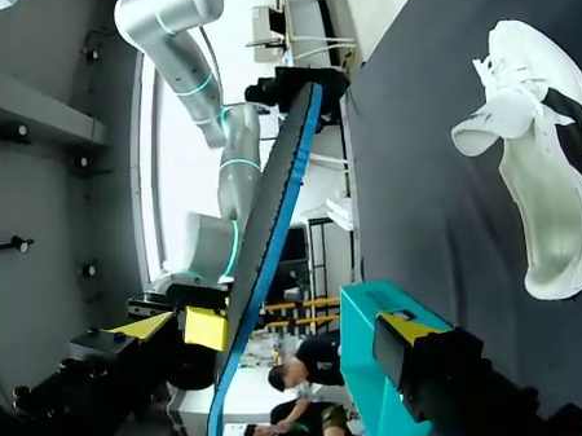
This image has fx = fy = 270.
Q1. How far into the scene is the spot at column 374, row 419, counting from the camera?
A1. approx. 52 centimeters

Q2. please estimate depth for the spot at column 110, row 254
A2. approx. 280 centimeters

Q3. Say the depth of the spot at column 232, row 21.
A3. approx. 309 centimeters

Q4. The spot at column 226, row 3 or the spot at column 62, row 82, farther from camera?
A4. the spot at column 226, row 3

